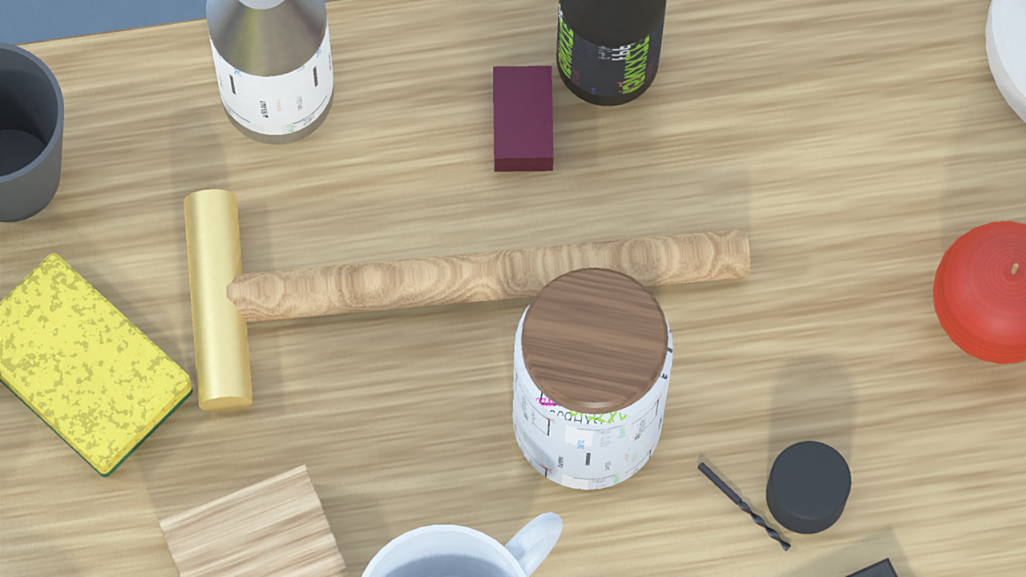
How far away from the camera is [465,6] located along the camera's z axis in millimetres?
2034

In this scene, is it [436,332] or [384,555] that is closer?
[384,555]

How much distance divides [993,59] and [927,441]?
8.06 inches

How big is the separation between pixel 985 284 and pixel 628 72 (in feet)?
0.697

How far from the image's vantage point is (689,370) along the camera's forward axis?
77.68 inches

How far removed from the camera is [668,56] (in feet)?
6.646

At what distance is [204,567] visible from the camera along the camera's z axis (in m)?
1.902

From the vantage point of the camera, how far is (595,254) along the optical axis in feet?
6.447

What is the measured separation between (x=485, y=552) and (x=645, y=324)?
0.459ft

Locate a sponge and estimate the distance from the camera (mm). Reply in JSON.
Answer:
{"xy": [85, 366], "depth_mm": 1946}

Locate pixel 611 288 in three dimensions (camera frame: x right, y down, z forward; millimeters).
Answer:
(46, 0, 1835)

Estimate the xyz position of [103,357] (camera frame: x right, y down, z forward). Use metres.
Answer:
(-0.205, 0.035, 1.948)

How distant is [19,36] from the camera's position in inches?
105.56

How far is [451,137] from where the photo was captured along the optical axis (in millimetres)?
2011

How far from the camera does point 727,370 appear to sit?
1973 millimetres

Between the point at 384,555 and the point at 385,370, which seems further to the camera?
the point at 385,370

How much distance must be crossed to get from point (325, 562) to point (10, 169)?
27.4cm

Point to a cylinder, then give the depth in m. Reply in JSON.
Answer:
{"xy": [808, 487], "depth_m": 1.922}
